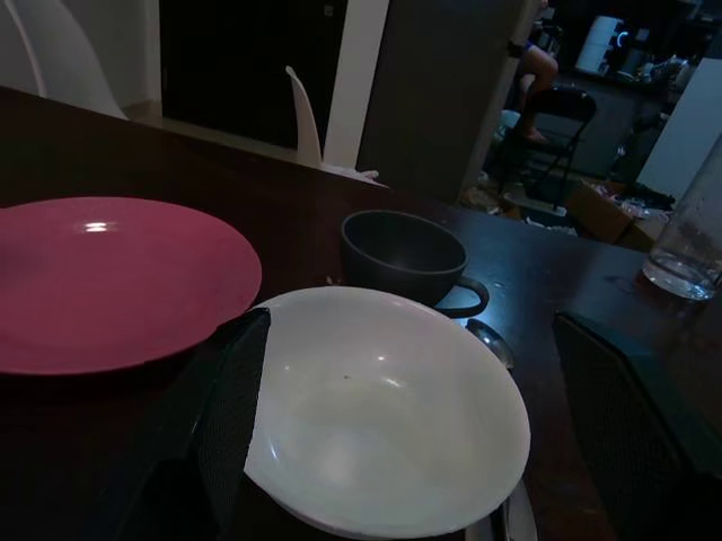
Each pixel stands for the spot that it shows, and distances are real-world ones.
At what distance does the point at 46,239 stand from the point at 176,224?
8.9 centimetres

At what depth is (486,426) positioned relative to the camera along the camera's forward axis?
21.7cm

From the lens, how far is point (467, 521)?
16.1 cm

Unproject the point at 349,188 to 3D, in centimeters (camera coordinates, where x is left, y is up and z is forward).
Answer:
(1.4, 9.3, 56.5)

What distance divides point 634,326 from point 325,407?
12.38 inches

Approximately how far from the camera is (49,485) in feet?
0.603

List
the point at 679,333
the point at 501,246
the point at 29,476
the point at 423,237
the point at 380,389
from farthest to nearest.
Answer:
1. the point at 501,246
2. the point at 679,333
3. the point at 423,237
4. the point at 380,389
5. the point at 29,476

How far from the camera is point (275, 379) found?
22.5 centimetres

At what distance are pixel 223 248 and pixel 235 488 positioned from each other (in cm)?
28.4

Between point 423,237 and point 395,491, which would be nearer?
point 395,491

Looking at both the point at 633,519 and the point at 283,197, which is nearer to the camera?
the point at 633,519

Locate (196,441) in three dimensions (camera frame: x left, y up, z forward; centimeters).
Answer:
(2.4, -2.6, 6.8)

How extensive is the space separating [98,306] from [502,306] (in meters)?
0.300

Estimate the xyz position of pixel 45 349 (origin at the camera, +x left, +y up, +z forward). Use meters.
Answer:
(0.164, -0.045, 0.238)

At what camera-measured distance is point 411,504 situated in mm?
196

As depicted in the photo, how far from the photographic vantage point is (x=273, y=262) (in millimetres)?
366

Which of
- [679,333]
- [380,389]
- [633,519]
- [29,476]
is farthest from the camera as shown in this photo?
[679,333]

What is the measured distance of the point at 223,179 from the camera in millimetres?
512

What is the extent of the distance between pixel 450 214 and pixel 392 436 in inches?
14.64

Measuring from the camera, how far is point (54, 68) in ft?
3.529

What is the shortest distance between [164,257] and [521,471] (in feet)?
0.922

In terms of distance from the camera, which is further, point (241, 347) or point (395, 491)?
point (395, 491)

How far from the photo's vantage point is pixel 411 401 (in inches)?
9.56
